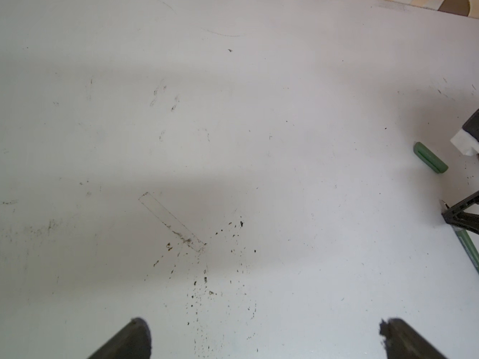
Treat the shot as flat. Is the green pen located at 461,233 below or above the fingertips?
above
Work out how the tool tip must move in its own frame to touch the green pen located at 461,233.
right 280 mm, down 111 mm, forward 220 mm
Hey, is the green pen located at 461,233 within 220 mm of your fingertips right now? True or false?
false
